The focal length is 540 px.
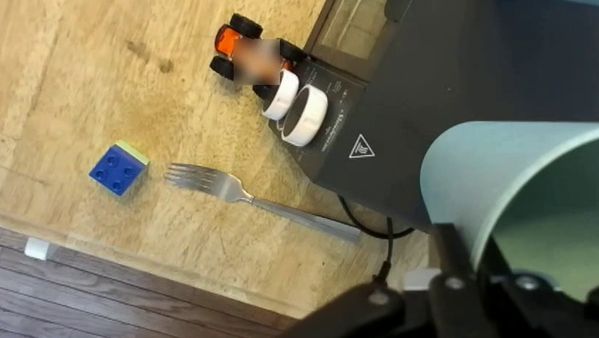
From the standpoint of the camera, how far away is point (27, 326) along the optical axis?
4.985 feet

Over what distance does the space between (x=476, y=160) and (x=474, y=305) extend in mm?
84

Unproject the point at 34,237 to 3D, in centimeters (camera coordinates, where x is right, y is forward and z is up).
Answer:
(-24.7, 54.0, -6.5)

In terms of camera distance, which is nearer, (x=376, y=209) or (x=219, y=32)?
(x=376, y=209)

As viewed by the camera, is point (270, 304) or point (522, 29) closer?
point (522, 29)

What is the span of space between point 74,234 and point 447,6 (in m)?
0.407

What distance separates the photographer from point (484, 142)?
195 mm

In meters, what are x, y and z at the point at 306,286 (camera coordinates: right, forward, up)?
(0.008, 0.580, -0.127)

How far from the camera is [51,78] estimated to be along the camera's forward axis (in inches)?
19.97

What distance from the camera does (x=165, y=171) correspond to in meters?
0.536

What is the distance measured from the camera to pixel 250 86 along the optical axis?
1.716 ft

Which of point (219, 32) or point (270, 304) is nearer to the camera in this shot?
point (219, 32)

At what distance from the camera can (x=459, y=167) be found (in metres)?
0.199

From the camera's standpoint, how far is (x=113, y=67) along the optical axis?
50.9 cm

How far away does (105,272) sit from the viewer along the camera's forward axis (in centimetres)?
150.9

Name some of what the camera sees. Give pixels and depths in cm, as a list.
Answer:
- held cup (592, 219): 21.2 cm

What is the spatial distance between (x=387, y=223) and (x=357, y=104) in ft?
0.863

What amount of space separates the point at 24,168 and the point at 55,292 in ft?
3.638
